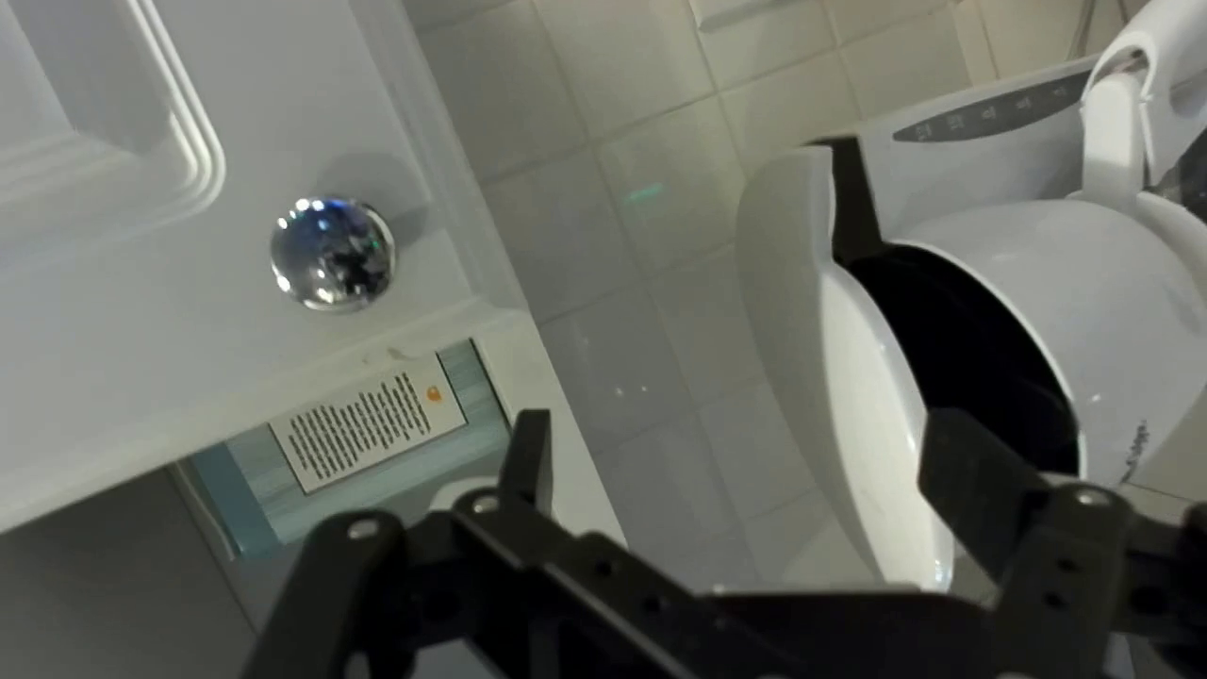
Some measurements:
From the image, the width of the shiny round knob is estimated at 3.1cm.
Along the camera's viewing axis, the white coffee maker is 26.1cm out.
